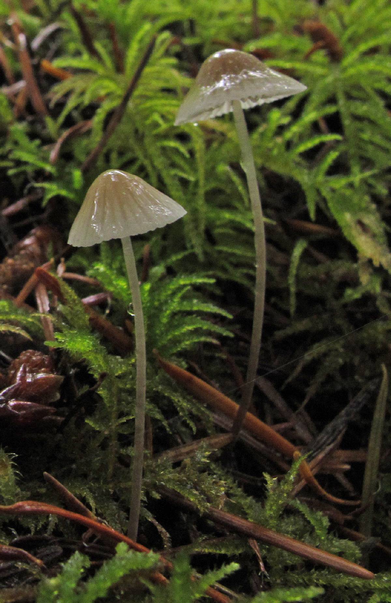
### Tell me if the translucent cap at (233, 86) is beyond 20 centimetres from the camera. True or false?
false

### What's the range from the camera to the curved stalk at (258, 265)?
8.1 centimetres

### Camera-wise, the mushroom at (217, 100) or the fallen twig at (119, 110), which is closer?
the mushroom

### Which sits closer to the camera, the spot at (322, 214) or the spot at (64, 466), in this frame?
the spot at (64, 466)

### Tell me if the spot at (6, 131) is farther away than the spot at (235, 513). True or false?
true

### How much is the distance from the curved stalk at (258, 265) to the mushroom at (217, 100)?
2.1 centimetres

